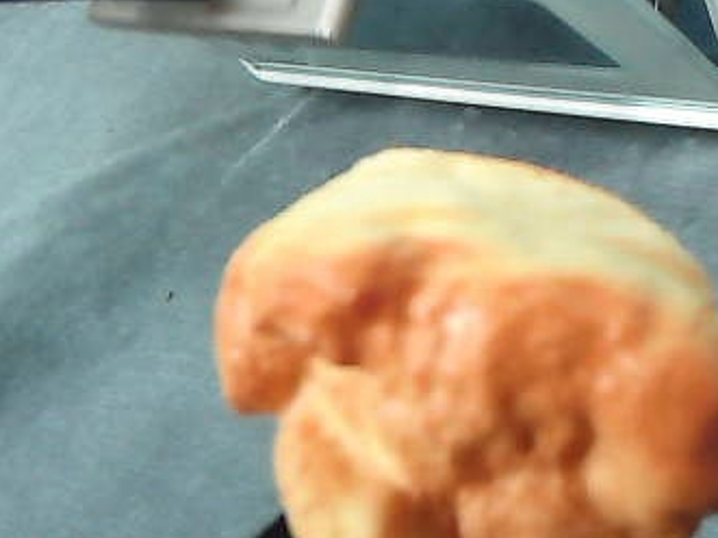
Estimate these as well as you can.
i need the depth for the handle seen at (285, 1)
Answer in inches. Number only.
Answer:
14.4
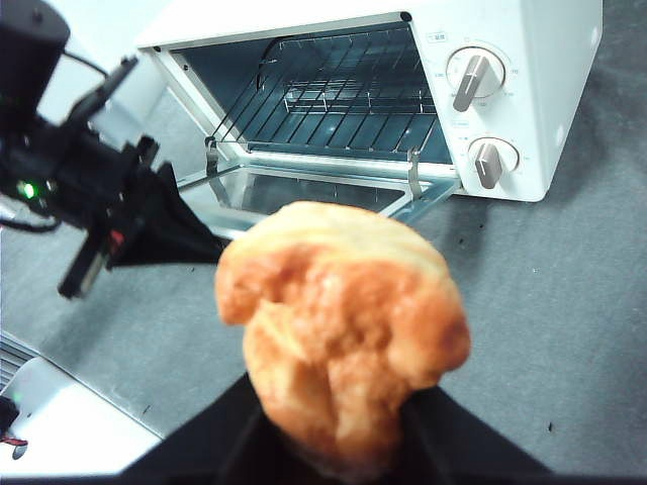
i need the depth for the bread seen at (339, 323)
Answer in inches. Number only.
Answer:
3.0
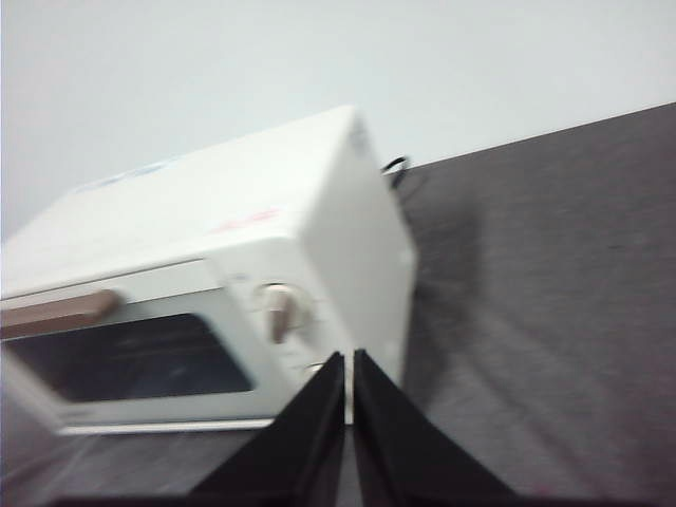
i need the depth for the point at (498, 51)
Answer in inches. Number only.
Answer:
24.8
